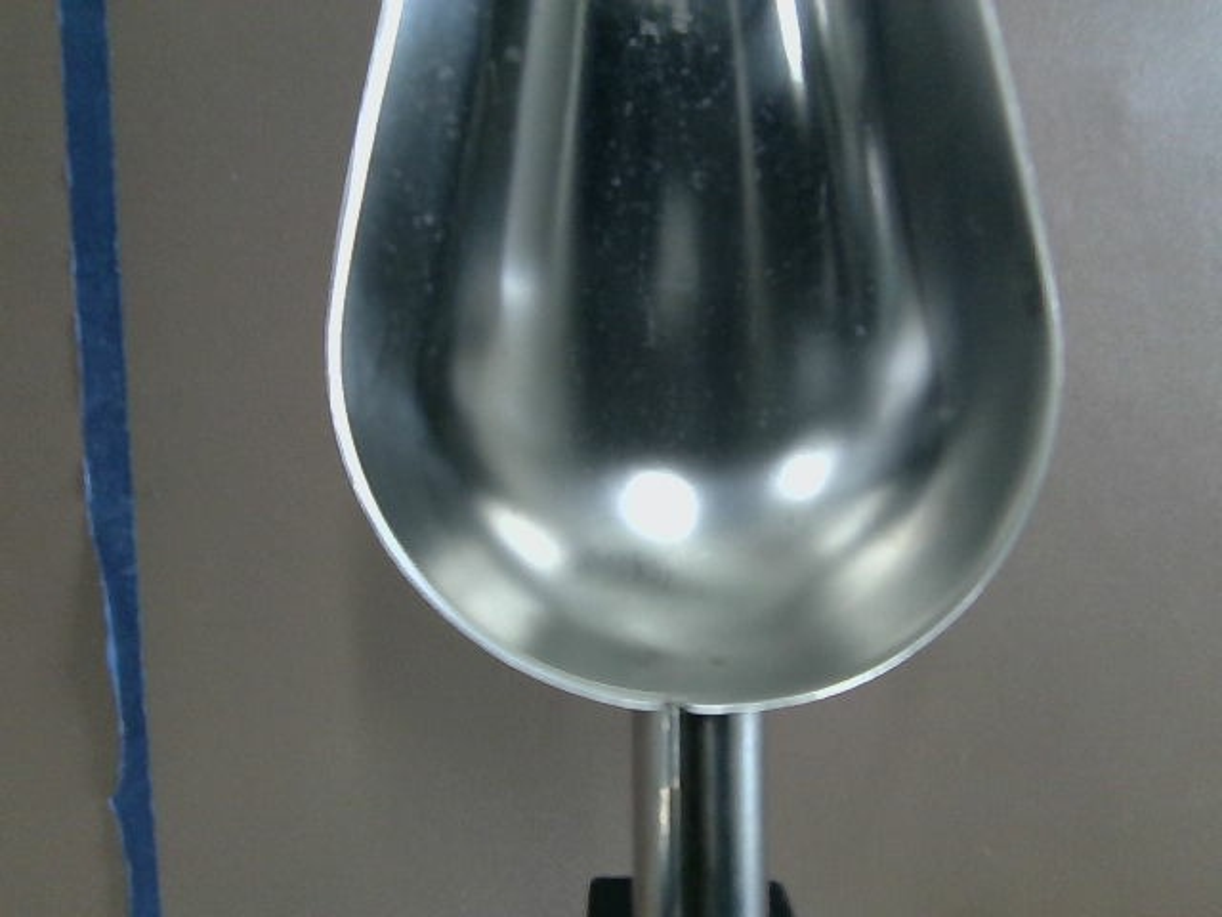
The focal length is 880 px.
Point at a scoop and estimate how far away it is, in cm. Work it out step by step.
Position in the image: (694, 342)
Edges: (344, 458), (1045, 458)
Apparent size = 1045 − 344 = 701 px
Physical size ≈ 11.6 cm
Depth = focal length × physical size / apparent size = 880 × 11.6 / 701 = 14.6 cm
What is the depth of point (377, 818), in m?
0.219
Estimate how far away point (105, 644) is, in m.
0.204
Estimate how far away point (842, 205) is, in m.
0.152
